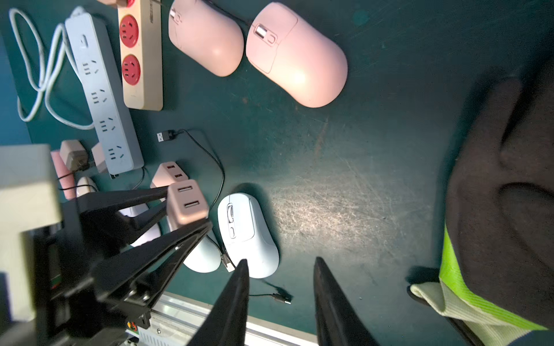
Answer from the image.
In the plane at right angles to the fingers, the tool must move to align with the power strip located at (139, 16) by 18.1 cm left and 13.4 cm up.
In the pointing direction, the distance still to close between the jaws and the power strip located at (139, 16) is 23.4 cm.
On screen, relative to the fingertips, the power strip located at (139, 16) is higher.
